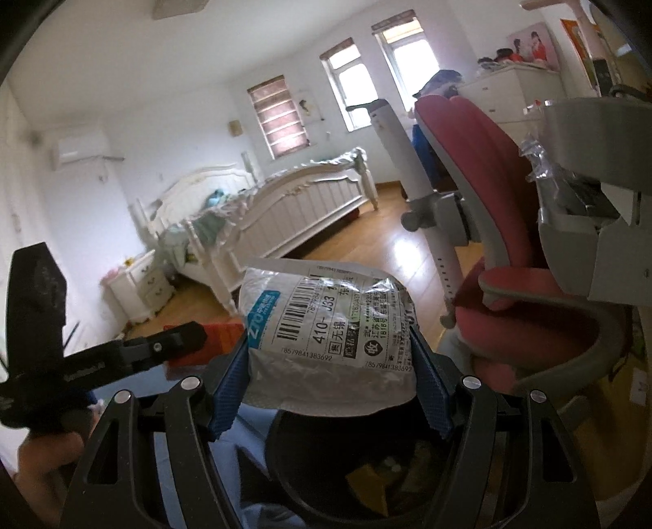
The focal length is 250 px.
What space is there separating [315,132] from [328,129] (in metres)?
0.242

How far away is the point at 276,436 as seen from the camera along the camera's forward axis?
30.1 cm

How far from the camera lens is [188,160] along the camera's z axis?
307.4 centimetres

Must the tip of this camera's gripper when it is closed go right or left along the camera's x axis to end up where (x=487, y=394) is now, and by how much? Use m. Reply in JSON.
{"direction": "right", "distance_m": 0.055}

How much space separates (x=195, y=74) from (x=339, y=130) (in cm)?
245.6

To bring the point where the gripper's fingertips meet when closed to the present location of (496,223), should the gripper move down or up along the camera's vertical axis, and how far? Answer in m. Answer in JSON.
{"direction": "up", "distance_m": 0.101}

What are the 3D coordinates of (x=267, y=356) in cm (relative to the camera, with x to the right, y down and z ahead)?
(-2.7, 3.7, 10.3)

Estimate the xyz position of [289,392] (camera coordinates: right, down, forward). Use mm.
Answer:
(-18, 54, 104)

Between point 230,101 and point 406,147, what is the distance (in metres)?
4.242

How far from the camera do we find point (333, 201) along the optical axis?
228.9cm

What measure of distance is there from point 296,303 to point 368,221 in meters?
2.424

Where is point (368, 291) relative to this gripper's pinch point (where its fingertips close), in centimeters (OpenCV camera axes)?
(2.0, -2.6, 0.2)

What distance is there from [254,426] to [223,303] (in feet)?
4.691

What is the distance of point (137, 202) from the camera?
2613 mm

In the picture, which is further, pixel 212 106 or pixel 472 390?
pixel 212 106

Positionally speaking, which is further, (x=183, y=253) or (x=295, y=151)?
(x=295, y=151)

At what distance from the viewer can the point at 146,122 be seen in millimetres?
2451

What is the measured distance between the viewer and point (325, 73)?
2.972 m

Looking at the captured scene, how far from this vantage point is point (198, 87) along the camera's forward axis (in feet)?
9.324

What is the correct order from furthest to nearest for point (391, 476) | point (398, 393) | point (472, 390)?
point (391, 476) → point (398, 393) → point (472, 390)

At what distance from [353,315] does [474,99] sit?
7.768 feet

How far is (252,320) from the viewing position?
113mm

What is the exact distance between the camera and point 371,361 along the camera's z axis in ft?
0.336

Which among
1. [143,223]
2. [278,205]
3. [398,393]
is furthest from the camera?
[143,223]

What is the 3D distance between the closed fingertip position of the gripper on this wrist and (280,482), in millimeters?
253

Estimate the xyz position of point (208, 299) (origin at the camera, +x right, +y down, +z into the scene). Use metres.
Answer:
(-1.090, 0.246, 2.102)
